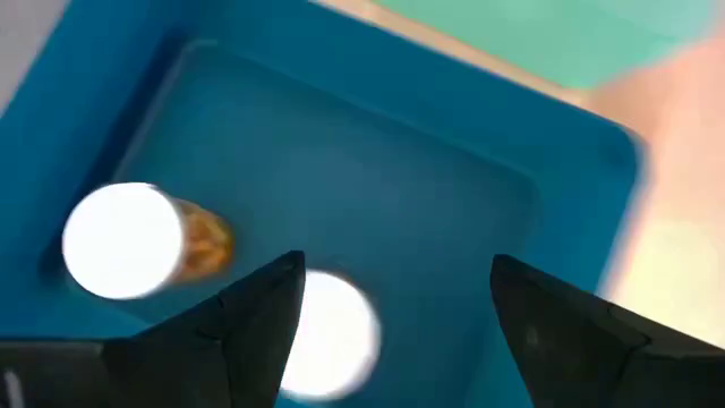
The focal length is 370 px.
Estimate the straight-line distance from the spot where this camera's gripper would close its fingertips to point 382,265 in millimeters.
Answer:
93

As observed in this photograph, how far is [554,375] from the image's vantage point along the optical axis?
0.074 metres

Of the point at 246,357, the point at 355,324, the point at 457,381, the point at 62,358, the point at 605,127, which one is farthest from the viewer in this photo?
the point at 457,381

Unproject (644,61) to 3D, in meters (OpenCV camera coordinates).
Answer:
(0.134, -0.070, 0.174)

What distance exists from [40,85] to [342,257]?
0.154 meters

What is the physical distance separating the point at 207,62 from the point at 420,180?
144 millimetres

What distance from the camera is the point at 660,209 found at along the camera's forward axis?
20.9 cm

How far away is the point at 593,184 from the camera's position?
0.587ft

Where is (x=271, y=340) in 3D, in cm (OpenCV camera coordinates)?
(-2.1, 3.0, 8.2)

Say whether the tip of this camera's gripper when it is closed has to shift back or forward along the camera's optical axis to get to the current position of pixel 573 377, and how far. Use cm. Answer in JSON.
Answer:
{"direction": "back", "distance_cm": 4.1}

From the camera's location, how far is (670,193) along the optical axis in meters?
0.211

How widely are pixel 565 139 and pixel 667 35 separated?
2.26 inches

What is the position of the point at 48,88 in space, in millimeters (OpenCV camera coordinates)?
(-135, -50, 154)

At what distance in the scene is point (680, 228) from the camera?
0.208m

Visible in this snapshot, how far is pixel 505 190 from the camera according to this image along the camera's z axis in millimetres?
209

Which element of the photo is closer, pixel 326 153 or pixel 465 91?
pixel 465 91

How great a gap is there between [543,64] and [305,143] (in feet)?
0.472

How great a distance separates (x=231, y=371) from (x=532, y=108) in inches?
6.25

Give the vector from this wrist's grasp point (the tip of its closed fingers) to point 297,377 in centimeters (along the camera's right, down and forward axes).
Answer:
(-3.4, 4.0, 1.8)

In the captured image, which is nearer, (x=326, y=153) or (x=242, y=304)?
(x=242, y=304)

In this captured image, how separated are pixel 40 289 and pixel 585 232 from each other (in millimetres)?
265

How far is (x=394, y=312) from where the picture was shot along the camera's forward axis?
0.651 feet

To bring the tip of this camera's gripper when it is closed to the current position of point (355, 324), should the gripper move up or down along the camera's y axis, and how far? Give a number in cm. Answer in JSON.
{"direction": "down", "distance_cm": 2.3}

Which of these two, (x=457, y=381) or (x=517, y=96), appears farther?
(x=457, y=381)

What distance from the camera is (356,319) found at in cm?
13.1

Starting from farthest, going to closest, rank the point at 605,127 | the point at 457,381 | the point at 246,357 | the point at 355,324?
the point at 457,381 → the point at 605,127 → the point at 355,324 → the point at 246,357

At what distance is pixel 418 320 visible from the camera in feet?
0.650
